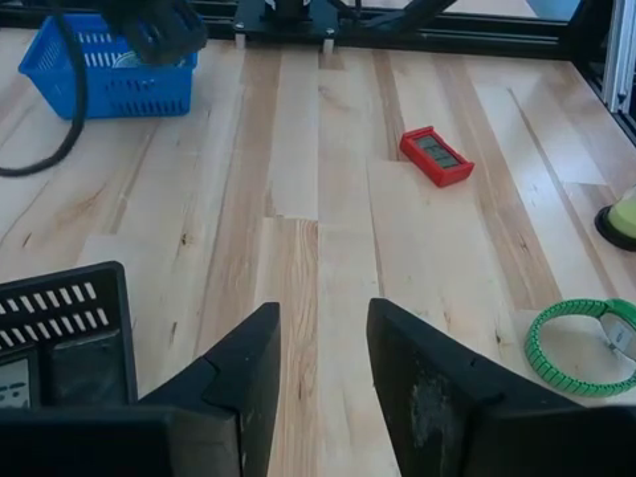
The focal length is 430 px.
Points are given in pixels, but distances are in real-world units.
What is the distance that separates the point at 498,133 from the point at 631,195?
0.134 metres

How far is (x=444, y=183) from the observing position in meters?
0.383

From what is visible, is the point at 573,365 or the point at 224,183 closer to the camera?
the point at 573,365

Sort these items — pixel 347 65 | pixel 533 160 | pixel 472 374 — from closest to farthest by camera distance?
pixel 472 374
pixel 533 160
pixel 347 65

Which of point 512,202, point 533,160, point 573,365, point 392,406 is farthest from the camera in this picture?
point 533,160

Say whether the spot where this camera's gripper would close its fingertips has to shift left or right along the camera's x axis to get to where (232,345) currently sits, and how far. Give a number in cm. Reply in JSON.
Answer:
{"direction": "left", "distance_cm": 1.8}

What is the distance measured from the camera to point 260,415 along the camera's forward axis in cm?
7.2

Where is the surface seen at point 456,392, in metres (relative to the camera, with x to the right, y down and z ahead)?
(0.020, 0.023, 0.064)

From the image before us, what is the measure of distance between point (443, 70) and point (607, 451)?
0.542 m

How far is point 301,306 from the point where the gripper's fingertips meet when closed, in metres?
0.187

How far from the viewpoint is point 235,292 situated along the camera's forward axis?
297 millimetres

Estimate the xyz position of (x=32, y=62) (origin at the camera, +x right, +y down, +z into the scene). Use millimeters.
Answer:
(-258, -159, 369)

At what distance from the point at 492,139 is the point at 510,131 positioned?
0.027m

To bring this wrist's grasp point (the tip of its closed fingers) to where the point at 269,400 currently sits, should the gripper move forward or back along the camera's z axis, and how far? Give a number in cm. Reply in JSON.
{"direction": "back", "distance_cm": 2.8}

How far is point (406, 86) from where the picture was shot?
1.607ft

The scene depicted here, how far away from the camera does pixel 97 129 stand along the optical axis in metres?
0.398

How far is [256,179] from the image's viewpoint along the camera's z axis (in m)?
0.372

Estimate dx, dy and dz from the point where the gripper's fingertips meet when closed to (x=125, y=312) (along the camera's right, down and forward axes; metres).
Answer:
(-0.104, 0.019, 0.110)

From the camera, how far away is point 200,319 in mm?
280

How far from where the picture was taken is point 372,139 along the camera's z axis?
421 millimetres

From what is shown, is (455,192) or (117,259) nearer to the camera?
(117,259)

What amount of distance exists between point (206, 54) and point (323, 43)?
14.2 cm

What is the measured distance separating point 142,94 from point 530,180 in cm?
36.8

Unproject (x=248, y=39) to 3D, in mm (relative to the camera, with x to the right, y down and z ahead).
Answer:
(-85, -243, 518)

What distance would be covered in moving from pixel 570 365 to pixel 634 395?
0.038m

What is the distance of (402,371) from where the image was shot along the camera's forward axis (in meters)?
0.083

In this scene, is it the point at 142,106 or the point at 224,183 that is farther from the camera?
the point at 142,106
